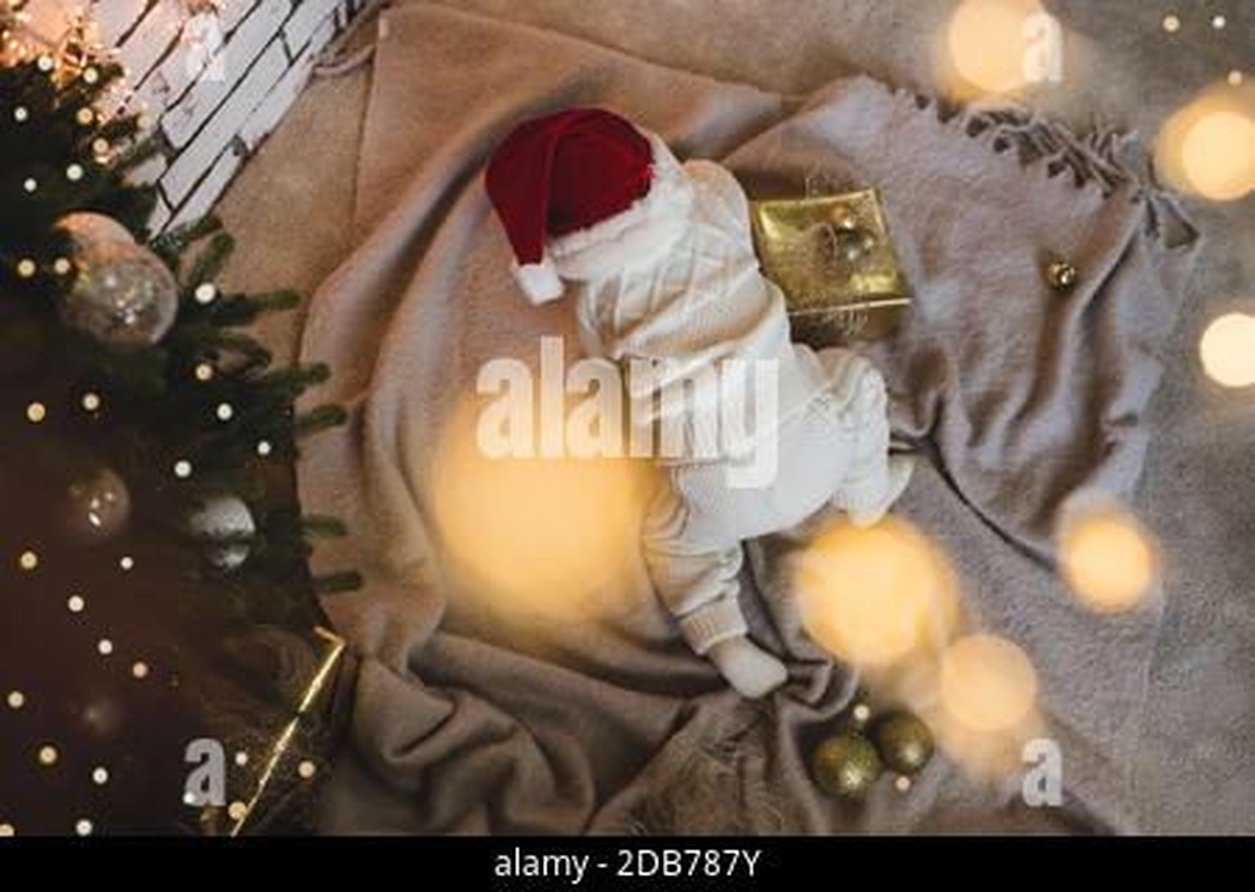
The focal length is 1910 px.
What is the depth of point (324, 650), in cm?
192.2
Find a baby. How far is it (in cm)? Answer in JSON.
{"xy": [693, 327], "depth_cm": 185.2}
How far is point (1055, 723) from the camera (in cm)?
198.8
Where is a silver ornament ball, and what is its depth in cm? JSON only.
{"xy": [121, 296], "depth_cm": 156.7}
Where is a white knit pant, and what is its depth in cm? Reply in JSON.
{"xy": [787, 500], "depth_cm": 192.1}
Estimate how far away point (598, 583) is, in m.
2.04
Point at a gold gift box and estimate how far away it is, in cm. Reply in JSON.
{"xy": [829, 266], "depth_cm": 208.7}
